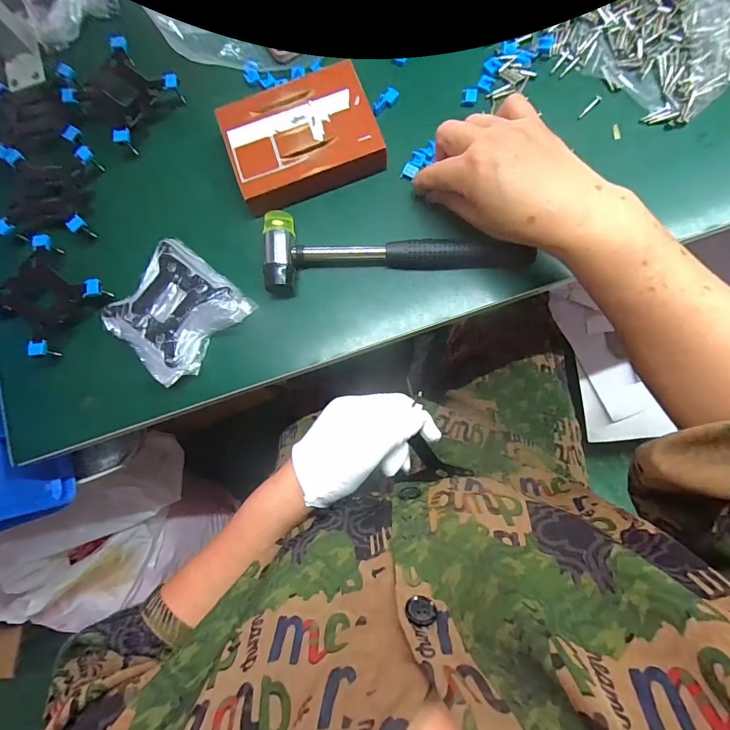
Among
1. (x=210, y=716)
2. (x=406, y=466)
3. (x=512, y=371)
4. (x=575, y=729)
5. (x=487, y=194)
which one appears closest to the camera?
(x=575, y=729)

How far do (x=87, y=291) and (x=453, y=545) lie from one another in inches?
14.64

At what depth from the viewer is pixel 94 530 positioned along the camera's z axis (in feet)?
2.15

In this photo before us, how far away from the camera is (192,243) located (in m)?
0.48

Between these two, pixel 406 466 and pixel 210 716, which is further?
pixel 406 466

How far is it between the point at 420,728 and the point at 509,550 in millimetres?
106

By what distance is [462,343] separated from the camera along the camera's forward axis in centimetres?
60.7

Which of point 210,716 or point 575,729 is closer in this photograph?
point 575,729

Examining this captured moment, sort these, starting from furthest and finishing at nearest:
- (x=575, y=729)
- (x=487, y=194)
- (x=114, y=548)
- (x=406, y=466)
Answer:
(x=114, y=548), (x=406, y=466), (x=487, y=194), (x=575, y=729)

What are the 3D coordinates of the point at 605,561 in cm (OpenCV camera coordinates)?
(13.0, 10.6, 21.0)

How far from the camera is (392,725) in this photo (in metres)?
0.16

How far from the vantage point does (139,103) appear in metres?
0.39

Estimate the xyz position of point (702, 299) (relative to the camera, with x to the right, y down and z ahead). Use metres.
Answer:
(0.223, -0.043, 0.257)

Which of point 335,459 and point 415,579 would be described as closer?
point 415,579

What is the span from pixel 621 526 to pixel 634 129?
1.172 ft

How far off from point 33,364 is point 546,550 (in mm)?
464

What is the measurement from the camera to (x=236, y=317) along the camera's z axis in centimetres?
35.3

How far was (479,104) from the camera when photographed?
0.39 m

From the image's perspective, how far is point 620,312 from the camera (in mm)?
283

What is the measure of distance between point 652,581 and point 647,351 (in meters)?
0.17

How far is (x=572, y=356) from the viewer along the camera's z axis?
80.9 centimetres

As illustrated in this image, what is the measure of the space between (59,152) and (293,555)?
0.49 metres

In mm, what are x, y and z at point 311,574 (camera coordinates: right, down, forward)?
(-34, 133, 248)
